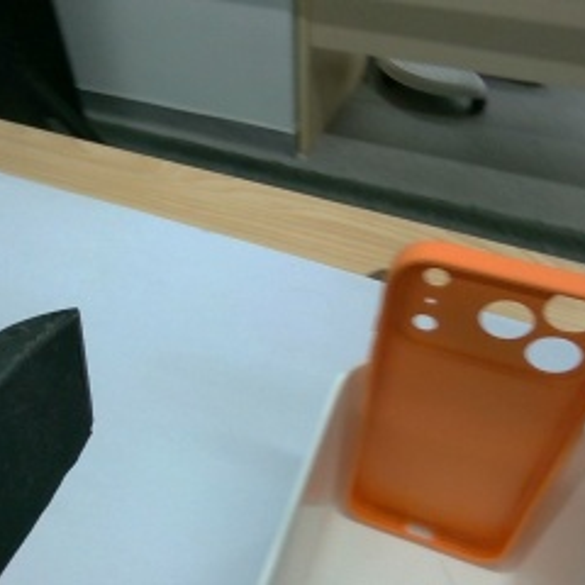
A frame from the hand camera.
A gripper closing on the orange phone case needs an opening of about 74 mm.
